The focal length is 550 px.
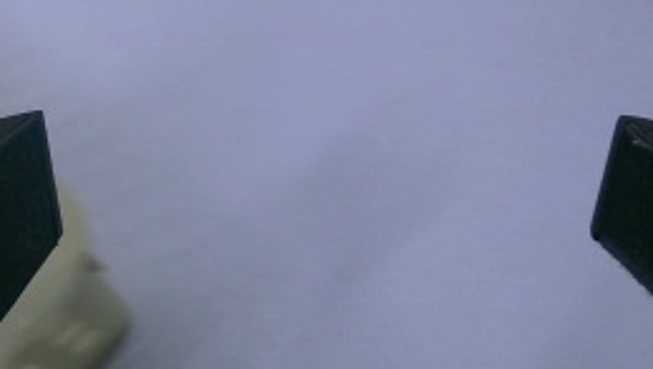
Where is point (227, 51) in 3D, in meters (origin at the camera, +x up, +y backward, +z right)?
(0.060, -0.240, -0.045)

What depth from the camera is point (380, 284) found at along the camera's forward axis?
199 mm

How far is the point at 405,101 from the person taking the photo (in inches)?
9.27

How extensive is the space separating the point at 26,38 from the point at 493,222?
0.707 ft

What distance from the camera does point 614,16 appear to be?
26.6cm

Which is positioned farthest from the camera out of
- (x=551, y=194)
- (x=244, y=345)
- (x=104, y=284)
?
(x=551, y=194)

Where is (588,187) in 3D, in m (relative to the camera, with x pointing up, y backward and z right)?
(-0.001, -0.224, 0.104)

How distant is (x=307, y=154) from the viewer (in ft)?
0.722

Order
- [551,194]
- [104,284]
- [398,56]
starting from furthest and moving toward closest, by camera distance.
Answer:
[398,56] → [551,194] → [104,284]

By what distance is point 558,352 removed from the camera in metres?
0.195

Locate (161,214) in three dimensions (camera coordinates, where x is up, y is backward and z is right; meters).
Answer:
(-0.011, -0.204, -0.062)

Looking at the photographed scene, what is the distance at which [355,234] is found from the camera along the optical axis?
0.207 meters

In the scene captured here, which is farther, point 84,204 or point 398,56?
point 398,56

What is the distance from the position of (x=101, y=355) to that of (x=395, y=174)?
4.91 inches

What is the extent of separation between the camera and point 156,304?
0.189m

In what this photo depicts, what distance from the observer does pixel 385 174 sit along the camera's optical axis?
219mm

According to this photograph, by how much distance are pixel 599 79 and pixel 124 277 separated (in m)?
0.217

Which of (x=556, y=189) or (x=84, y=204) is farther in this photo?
(x=556, y=189)

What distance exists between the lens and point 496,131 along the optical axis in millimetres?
232

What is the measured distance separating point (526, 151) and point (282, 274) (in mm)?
112

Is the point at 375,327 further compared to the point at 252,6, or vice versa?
the point at 252,6

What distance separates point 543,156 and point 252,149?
119mm

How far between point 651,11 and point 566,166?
10.7cm
